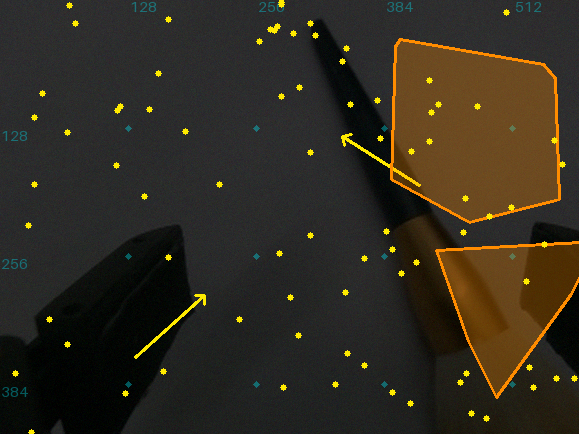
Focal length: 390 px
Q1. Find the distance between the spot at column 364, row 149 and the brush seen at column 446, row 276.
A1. Best guess: 5.8 cm.

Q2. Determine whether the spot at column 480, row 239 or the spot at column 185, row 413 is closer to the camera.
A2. It looks like the spot at column 185, row 413 is nearer.

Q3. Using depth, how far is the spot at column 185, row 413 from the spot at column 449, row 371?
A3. It's about 8.7 cm.

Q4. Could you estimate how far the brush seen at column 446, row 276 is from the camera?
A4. Estimated at 12.9 cm.

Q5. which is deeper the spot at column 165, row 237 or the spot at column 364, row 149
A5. I'd go with the spot at column 364, row 149.

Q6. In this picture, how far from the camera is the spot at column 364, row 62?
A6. I'd estimate 17.6 cm.

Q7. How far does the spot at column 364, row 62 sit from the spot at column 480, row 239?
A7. Around 9.3 cm.

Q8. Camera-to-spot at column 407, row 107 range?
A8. Its depth is about 17.1 cm.

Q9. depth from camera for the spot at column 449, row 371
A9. Roughly 12.3 cm from the viewpoint.

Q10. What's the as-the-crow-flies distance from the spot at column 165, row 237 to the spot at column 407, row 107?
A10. That's roughly 12.7 cm.

